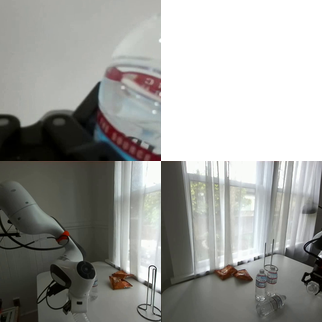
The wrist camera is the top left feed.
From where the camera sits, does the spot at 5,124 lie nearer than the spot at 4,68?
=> Yes
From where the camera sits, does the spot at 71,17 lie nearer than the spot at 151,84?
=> No
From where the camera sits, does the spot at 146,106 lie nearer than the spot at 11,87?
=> Yes
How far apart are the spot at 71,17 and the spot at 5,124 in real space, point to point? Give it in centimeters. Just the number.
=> 14.8
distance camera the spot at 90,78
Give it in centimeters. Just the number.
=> 25.2
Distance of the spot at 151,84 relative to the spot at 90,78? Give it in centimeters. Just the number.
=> 11.8
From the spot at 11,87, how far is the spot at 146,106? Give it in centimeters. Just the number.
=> 12.5
